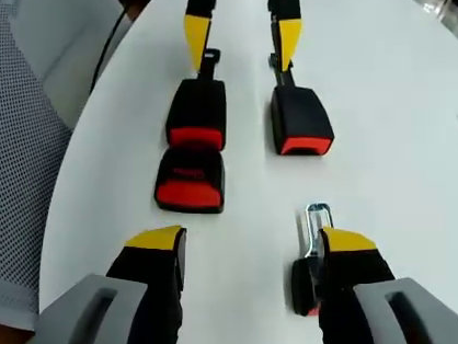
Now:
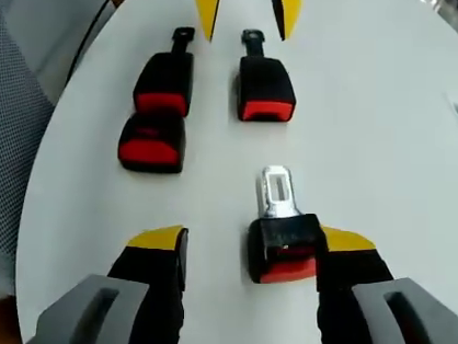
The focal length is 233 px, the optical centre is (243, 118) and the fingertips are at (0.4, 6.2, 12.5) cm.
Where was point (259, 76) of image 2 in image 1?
[294, 108]
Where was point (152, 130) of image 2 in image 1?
[193, 171]
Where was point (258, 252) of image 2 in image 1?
[304, 289]
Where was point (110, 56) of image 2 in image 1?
[129, 75]
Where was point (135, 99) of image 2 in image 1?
[167, 133]
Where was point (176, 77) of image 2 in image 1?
[210, 109]
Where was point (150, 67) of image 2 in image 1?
[180, 96]
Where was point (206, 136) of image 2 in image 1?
[244, 171]
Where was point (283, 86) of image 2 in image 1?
[320, 119]
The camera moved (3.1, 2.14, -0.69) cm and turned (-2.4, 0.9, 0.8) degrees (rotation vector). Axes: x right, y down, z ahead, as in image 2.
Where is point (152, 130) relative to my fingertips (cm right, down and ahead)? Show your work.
Match in image 1: (193, 171)
Lens distortion: too large to triangulate
Depth by eye ≈ 16.4 cm
Right of the camera ≈ -6.7 cm
Down from the camera ≈ 0.9 cm
Offset = (right, down, depth) − fingertips = (-6.7, 0.9, 16.4) − (0.4, 6.2, 12.5) = (-7.1, -5.3, 3.9) cm
Between the fingers? no
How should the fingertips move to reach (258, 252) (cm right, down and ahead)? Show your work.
Match in image 1: (304, 289)
Lens distortion: too large to triangulate
Depth by eye ≈ 13.2 cm
Right of the camera ≈ 0.9 cm
Down from the camera ≈ 8.6 cm
Offset = (right, down, depth) − fingertips = (0.9, 8.6, 13.2) − (0.4, 6.2, 12.5) = (0.5, 2.4, 0.7) cm
Between the fingers? no
